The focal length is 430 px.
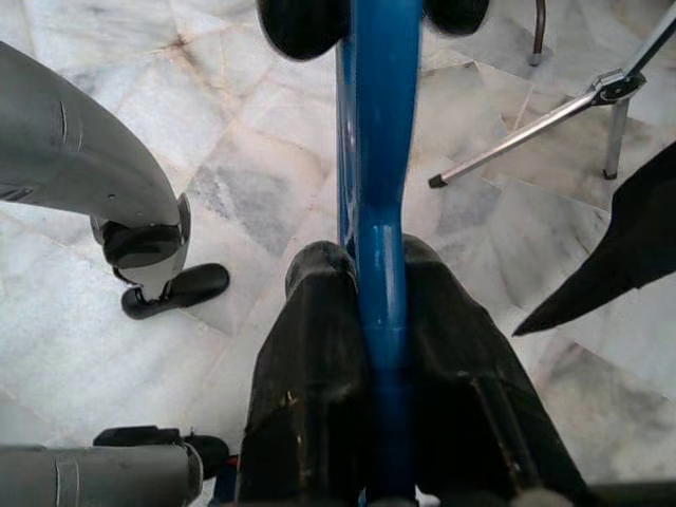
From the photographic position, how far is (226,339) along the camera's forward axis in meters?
0.792

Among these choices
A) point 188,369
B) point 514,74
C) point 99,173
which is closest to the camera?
point 99,173

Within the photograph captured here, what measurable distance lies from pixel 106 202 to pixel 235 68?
0.776 metres

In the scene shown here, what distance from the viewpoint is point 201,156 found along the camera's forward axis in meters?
0.919

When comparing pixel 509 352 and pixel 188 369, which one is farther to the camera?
pixel 188 369

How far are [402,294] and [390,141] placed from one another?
0.023 m

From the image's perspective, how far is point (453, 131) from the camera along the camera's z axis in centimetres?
102.5

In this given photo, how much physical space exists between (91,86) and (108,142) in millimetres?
785

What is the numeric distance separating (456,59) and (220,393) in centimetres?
96.2

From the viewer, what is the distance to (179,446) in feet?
1.442

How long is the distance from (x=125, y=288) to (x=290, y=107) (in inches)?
20.85

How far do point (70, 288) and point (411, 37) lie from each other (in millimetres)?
890

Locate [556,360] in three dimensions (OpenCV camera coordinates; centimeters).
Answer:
(44.0, 22.9, 87.9)

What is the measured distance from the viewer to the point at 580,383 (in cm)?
87.0

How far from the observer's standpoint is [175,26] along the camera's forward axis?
1028 mm

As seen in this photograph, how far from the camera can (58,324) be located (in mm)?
762

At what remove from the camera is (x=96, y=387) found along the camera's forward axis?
73.4 cm

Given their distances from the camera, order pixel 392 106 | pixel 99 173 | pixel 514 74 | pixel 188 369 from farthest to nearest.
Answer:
pixel 514 74 > pixel 188 369 > pixel 99 173 > pixel 392 106

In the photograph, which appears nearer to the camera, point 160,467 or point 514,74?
point 160,467

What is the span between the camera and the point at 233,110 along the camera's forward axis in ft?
3.186

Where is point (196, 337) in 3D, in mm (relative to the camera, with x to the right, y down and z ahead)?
(-260, 162, 785)

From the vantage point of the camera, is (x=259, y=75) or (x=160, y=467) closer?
(x=160, y=467)

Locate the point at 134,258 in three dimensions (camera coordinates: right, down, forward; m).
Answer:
(-0.207, 0.010, 0.434)
